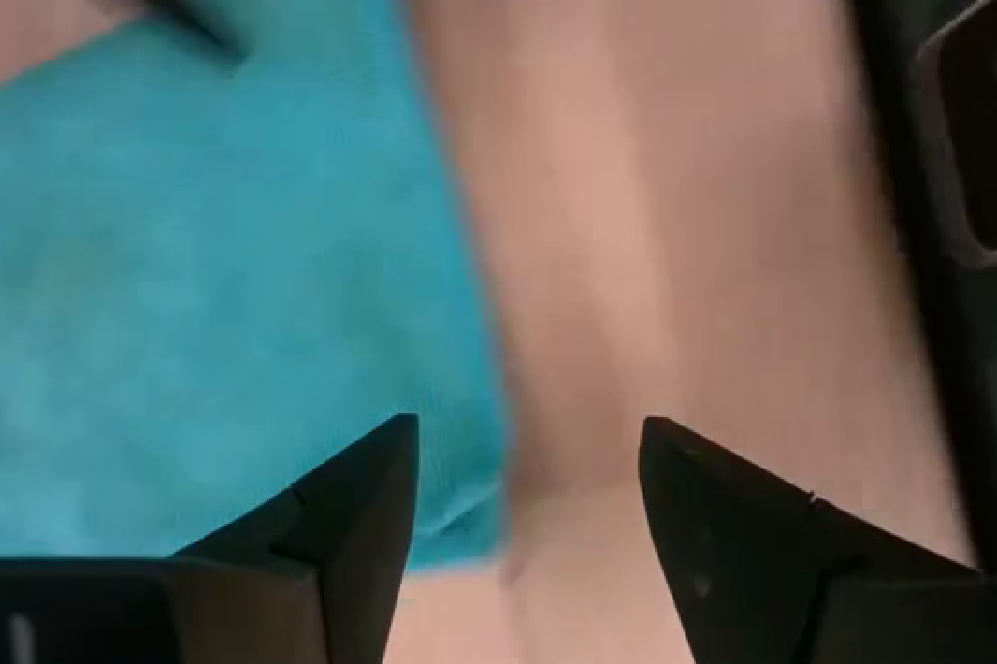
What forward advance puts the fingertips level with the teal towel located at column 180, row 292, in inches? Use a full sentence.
The approach-axis offset between the TCP and the teal towel located at column 180, row 292 is 2.0 inches.

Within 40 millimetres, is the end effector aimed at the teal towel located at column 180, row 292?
No

